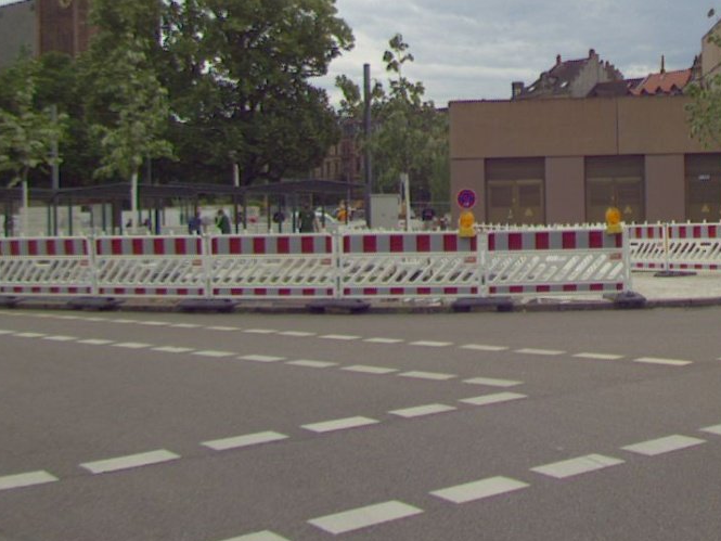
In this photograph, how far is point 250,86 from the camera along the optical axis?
75018mm

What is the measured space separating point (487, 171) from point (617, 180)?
3925 millimetres

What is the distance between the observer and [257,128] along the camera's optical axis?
7507 centimetres

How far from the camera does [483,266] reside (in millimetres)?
24534

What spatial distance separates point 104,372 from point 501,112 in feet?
76.8

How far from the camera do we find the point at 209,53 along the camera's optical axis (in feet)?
250

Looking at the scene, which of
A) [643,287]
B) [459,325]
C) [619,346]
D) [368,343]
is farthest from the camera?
[643,287]

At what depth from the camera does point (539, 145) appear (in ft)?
104

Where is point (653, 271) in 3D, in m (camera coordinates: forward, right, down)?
(22.77, 6.34, 0.04)

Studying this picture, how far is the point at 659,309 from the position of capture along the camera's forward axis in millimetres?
14750

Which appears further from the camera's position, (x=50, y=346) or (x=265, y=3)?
(x=265, y=3)

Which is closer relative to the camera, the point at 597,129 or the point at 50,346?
the point at 50,346

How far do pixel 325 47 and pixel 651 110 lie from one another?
48832mm

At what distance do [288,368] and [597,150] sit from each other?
2330 centimetres

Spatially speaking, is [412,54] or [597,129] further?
[597,129]

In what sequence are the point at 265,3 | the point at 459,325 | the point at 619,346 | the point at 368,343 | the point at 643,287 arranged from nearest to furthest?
the point at 619,346, the point at 368,343, the point at 459,325, the point at 643,287, the point at 265,3

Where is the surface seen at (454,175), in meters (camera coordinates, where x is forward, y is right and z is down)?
(32.02, 2.88, -2.75)

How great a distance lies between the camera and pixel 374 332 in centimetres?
1253

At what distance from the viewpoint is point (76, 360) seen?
36.0 feet

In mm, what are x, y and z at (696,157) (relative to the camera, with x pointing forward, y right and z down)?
(31189, 10075, -3218)

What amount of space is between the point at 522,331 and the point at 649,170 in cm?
2048

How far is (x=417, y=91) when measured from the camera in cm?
2551

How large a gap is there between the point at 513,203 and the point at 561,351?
22249mm
